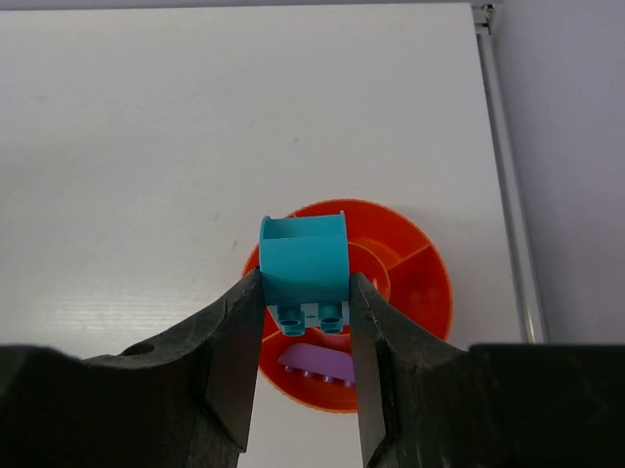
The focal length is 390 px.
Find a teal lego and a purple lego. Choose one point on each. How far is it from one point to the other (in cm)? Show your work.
Teal lego: at (304, 265), depth ≈ 13.7 cm
Purple lego: at (317, 364), depth ≈ 28.0 cm
Difference across the image ≈ 8.5 cm
Depth difference = 28.0 - 13.7 = 14.3 cm
Distance = √(difference across the image² + depth difference²) = √(8.5² + 14.3²) = 16.6 cm
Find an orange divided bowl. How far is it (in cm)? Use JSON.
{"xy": [416, 292], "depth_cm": 28.6}
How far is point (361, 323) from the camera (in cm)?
10.1
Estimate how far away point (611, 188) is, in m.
0.28
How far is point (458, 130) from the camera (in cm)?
41.4
